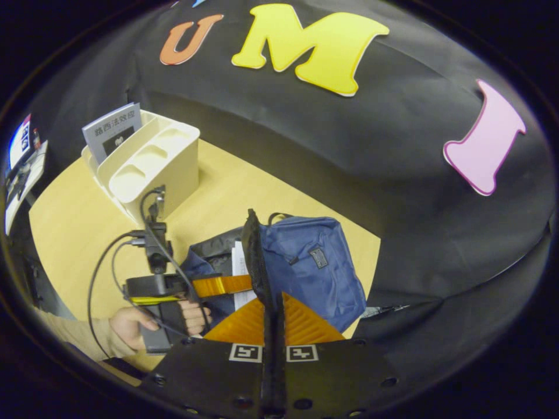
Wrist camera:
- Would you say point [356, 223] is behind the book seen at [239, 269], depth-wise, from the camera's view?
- Yes
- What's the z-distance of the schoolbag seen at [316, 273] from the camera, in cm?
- Around 34.1 cm
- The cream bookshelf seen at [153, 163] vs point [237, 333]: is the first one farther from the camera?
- Yes
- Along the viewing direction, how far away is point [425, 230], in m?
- Around 0.394 m
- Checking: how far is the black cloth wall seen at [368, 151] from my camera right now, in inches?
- Around 14.2 in
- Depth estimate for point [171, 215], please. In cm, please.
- Around 42.9 cm
